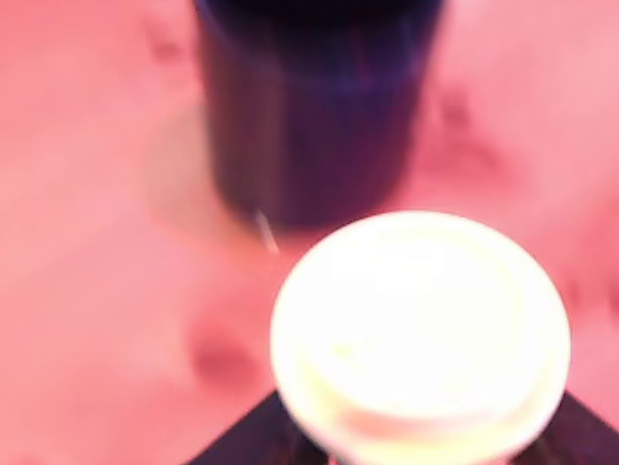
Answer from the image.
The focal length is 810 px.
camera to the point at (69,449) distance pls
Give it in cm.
26.9 cm

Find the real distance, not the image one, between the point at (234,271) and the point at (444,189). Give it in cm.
9.1 cm

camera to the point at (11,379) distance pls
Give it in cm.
27.9 cm

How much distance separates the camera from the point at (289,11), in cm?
30.9 cm

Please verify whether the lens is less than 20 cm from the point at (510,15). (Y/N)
N

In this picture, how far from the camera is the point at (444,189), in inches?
12.9 in

